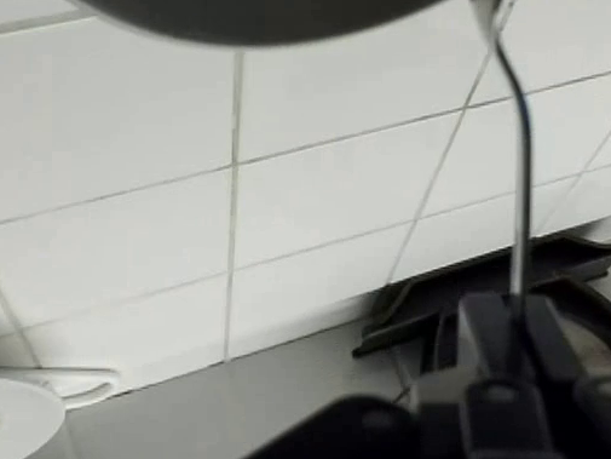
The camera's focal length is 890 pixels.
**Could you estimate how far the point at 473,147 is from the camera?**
44 cm

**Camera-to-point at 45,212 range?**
37 cm

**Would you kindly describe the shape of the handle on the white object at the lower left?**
It is an elongated loop with rounded ends.

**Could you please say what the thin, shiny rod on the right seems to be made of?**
Metal, it seems.

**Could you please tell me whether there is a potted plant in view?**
No, there isn't.

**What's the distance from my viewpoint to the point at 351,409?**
12 cm

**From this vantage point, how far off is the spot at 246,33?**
20 cm

